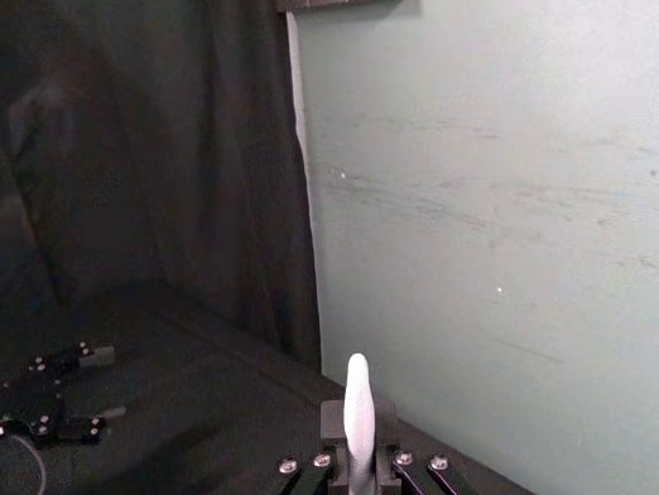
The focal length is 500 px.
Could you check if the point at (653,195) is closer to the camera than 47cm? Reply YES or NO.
NO
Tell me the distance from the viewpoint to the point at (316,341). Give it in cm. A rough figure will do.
114cm
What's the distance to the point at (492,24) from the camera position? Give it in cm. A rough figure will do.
67cm
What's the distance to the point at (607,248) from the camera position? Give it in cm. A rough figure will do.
66cm
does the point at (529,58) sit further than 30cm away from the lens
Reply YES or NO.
YES
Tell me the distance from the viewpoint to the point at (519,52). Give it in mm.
657mm
